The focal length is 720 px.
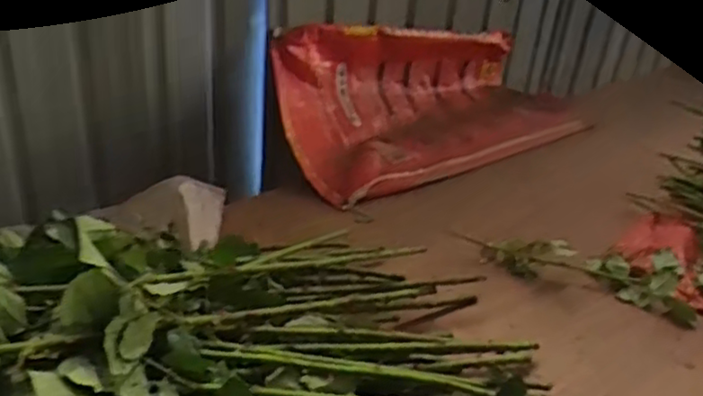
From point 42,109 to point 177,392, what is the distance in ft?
2.15

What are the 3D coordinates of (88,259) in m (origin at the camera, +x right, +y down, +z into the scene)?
(-0.230, 0.054, 0.624)

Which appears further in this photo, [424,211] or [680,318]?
[424,211]

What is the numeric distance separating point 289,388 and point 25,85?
2.223 feet

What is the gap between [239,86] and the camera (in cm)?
133.4

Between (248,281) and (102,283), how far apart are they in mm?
278

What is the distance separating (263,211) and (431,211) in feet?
0.95

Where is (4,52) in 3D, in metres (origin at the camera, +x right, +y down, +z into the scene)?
(-0.505, -0.211, 1.040)

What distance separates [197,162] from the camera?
1.36 metres

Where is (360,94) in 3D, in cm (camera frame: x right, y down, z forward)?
(1.8, -21.8, 149.9)

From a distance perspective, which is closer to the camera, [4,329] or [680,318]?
[4,329]

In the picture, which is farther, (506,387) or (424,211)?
(424,211)

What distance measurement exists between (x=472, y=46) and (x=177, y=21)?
0.74 meters

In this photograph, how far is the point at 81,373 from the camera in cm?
59.7

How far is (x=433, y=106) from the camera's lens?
162.8 cm

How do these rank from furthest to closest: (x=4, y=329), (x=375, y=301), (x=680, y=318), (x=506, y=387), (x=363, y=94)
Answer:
(x=363, y=94) → (x=680, y=318) → (x=375, y=301) → (x=506, y=387) → (x=4, y=329)

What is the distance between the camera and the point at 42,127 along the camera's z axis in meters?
1.13

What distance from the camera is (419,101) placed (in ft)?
5.32

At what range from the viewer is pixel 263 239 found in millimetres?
1051

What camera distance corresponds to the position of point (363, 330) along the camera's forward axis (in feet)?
2.60

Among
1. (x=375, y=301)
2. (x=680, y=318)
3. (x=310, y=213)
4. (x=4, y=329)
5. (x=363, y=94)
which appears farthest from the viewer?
(x=363, y=94)

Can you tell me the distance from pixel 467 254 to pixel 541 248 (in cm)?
10.7

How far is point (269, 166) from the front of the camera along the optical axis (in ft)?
4.65
